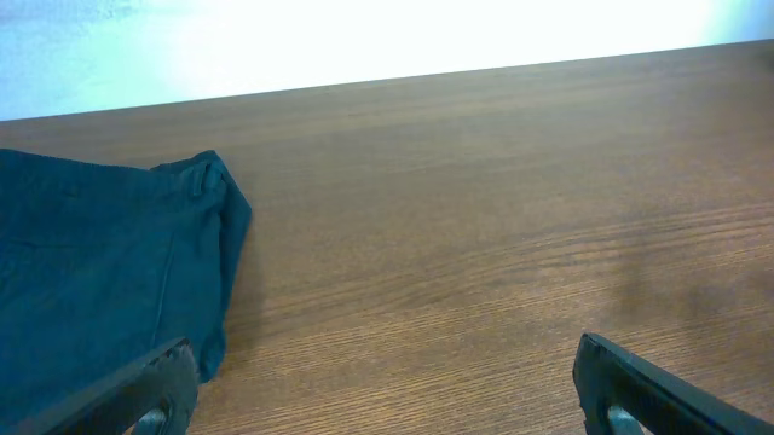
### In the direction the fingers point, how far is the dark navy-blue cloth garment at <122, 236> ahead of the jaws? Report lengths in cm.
18.3 cm

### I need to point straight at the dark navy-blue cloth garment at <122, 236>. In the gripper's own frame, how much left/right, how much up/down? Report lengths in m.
0.197 m to the left and 0.067 m down

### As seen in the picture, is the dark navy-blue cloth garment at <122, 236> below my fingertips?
no

